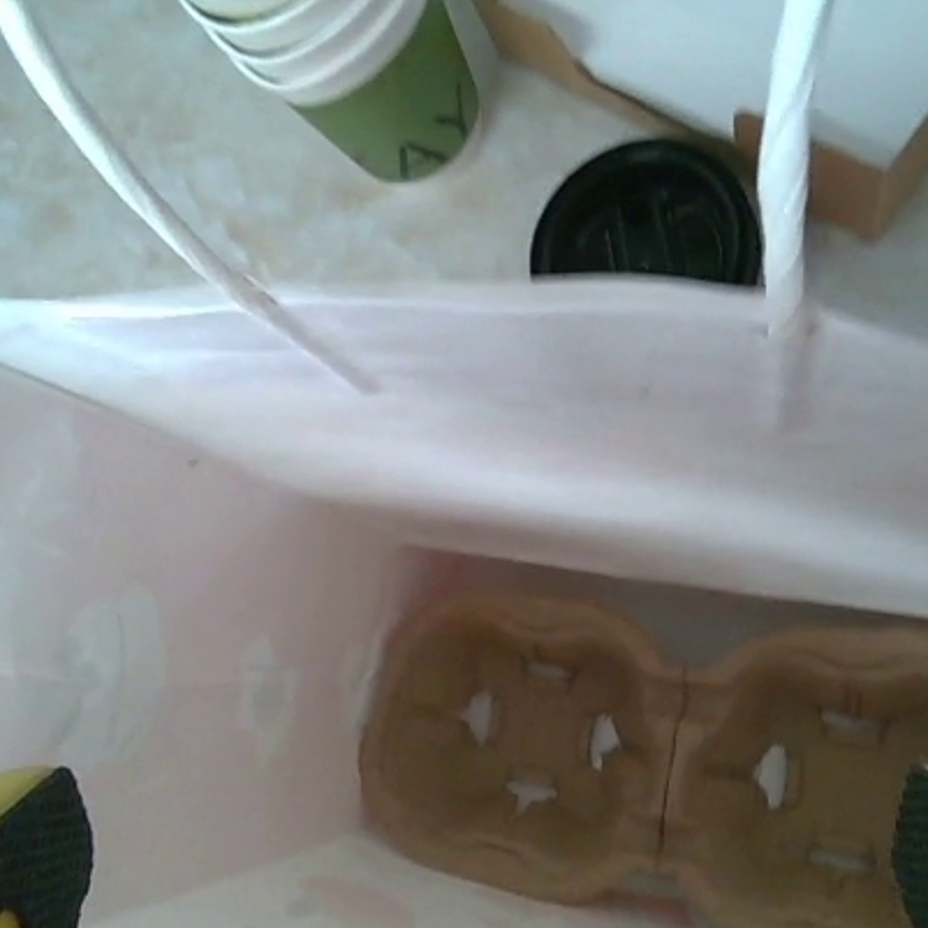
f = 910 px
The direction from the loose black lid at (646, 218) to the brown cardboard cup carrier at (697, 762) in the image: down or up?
down
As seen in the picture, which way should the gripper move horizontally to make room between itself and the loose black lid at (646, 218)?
left
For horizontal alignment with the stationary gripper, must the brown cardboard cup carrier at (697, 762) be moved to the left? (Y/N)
Y
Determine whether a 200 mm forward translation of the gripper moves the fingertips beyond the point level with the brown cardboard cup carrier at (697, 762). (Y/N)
Y
